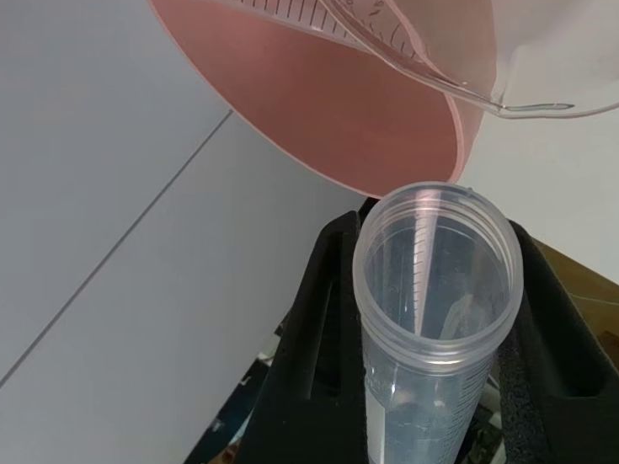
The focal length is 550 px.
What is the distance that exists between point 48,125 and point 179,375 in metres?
0.357

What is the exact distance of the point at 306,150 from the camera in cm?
28.0

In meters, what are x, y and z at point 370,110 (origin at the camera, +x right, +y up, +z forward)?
(0.031, 0.060, 0.270)

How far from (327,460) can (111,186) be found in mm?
333

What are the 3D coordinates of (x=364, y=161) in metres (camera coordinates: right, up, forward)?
(0.027, 0.034, 0.265)

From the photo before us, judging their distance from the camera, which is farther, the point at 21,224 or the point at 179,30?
the point at 21,224

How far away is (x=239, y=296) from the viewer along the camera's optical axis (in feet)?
2.065

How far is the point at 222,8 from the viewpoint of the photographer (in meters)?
0.257

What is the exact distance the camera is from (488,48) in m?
0.184

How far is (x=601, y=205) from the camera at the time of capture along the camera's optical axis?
11.21 inches

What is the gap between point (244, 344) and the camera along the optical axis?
715mm

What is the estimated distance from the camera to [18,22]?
0.879ft

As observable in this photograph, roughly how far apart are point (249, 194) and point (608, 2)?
0.382 meters

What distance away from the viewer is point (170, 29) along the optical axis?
25.1 centimetres

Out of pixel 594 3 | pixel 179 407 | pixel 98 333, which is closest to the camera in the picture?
pixel 594 3

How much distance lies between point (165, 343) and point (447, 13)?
449 millimetres

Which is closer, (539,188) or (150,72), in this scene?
(539,188)
